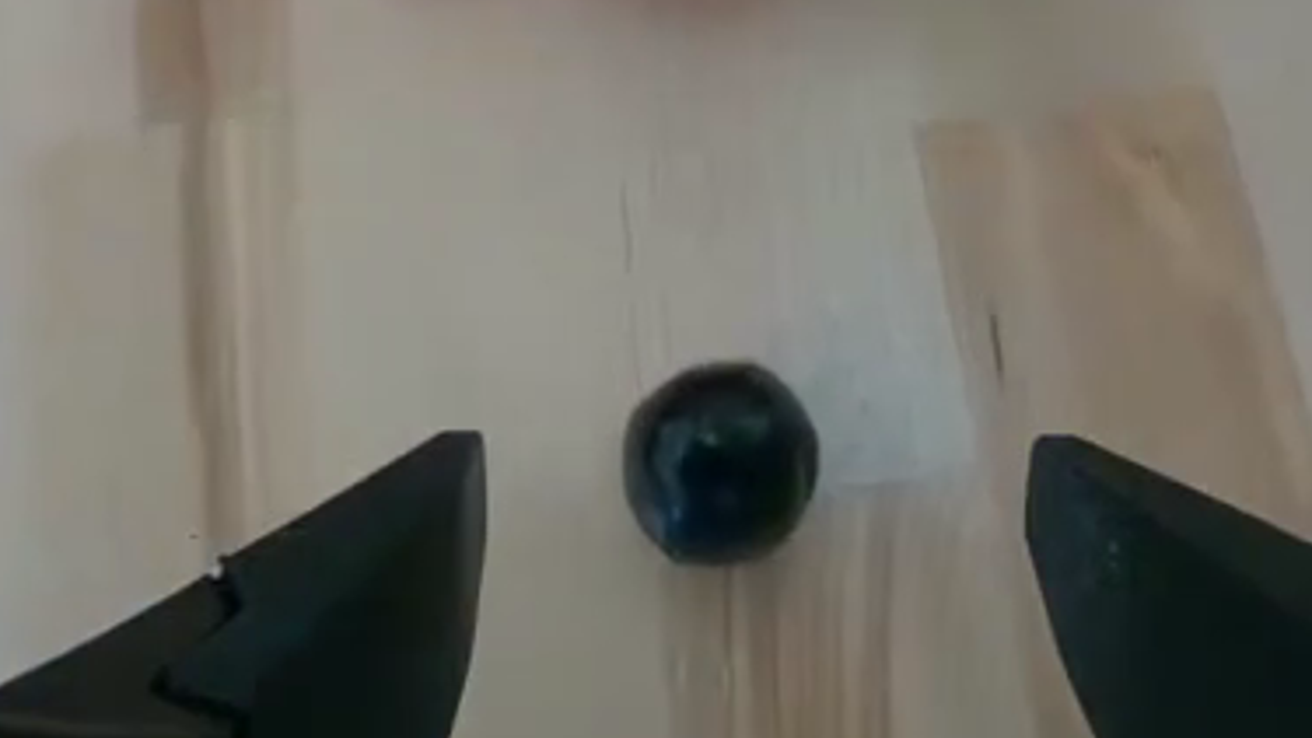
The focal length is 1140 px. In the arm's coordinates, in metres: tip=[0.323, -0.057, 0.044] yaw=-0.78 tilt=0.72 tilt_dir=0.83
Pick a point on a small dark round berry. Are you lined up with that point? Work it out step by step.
Small dark round berry: at (722, 442)
Spot straight below the gripper: (753, 525)
Offset right in the image ≈ -0.003 m
Offset up in the image ≈ 0.009 m
Image right, in the arm's axes = (cos(yaw), sin(yaw)) = (cos(-0.78), sin(-0.78)) = (0.711, -0.703)
Image up, in the arm's axes = (-sin(yaw), cos(yaw)) = (0.703, 0.711)
Move = offset right × image right + offset up × image up = -0.003 × (0.711, -0.703) + 0.009 × (0.703, 0.711) = (0.004, 0.009) m
Target = tip + move = (0.323, -0.057) + (0.004, 0.009) = (0.327, -0.048) m
Distance to move = √(0.004² + 0.009²) = 0.010 m
Lined up (within 0.02 m)? 0.010 < 0.02, so yes
